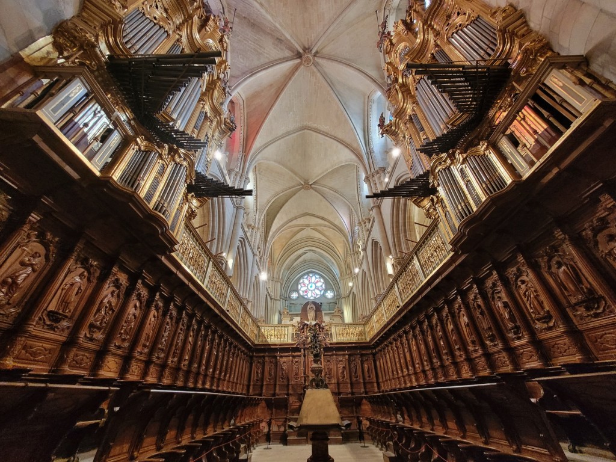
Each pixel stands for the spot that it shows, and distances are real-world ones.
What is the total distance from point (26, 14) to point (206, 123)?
4.94 m

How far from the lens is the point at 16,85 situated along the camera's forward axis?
3301mm

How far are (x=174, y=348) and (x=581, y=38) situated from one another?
31.4 ft

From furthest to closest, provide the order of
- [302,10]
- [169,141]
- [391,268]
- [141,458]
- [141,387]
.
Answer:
[302,10]
[391,268]
[169,141]
[141,458]
[141,387]

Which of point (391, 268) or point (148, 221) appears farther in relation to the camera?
point (391, 268)

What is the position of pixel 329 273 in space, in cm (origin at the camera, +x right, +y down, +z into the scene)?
(306, 591, 3622)

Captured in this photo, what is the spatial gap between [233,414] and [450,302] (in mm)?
8246

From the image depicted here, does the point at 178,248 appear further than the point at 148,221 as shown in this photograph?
Yes

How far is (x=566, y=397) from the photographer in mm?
2844

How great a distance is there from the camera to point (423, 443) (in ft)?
15.2

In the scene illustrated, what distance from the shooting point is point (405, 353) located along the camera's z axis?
923 cm

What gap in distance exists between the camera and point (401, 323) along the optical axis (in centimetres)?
916

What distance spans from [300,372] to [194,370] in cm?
725

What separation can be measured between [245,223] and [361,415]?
12.2 m

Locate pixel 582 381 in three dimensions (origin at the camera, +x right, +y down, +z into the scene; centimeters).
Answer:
(263, 144, 249)

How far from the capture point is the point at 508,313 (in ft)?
15.2

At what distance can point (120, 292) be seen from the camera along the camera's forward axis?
183 inches

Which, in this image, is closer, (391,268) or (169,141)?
(169,141)

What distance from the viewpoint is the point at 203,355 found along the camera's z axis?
25.6 ft

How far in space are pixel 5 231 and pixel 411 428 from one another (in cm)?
707

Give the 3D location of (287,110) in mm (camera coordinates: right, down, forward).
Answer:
(-1424, -8237, 17828)

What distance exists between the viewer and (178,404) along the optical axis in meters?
5.22

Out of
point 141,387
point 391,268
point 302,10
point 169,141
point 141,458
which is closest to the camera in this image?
point 141,387
